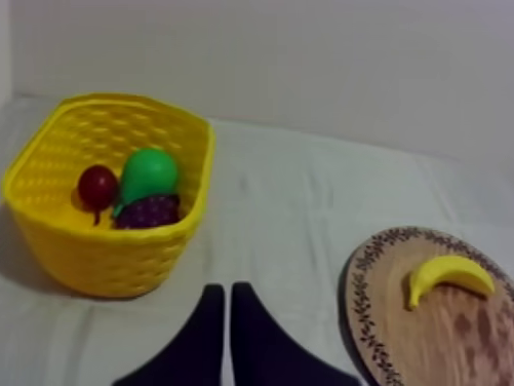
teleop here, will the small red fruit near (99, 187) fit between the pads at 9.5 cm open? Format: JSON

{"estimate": true}

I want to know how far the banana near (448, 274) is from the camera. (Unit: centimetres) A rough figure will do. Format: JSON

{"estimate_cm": 42}

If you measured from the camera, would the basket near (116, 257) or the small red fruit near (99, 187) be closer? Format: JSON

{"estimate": "basket"}

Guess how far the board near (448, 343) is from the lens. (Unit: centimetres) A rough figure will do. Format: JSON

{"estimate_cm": 36}

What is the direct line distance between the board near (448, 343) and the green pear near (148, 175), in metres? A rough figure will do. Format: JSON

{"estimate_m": 0.39}

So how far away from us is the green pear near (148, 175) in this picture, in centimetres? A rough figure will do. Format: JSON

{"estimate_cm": 43}

